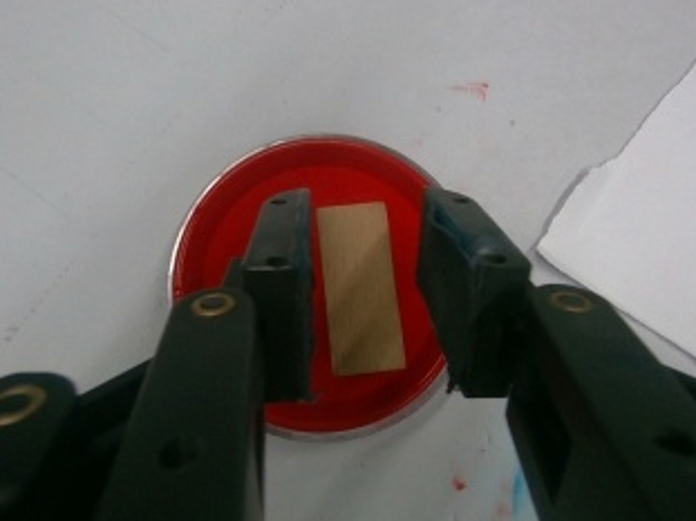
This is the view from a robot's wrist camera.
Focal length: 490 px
Need to know if the tan wooden block seen at (361,287) is further from the camera than the spot at pixel (269,103). Reply YES or NO.
NO.
Could you estimate how far the spot at pixel (231,92) is from the camera? No need to be exact.
Approx. 149 mm.
Give an estimate of the distance between the spot at pixel (647,267) and the tan wooden block seen at (361,287). No need to be exact.
Approx. 95 mm.
